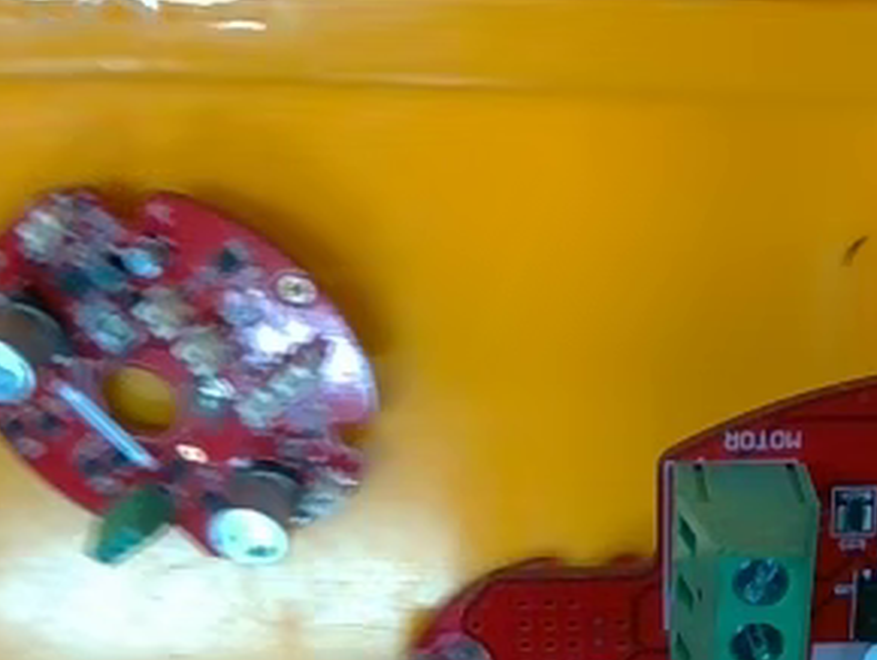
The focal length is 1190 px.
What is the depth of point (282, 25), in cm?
17.3
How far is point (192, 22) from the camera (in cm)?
17.2
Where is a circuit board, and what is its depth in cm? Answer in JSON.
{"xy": [240, 352], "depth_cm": 25.3}
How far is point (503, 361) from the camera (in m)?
0.268
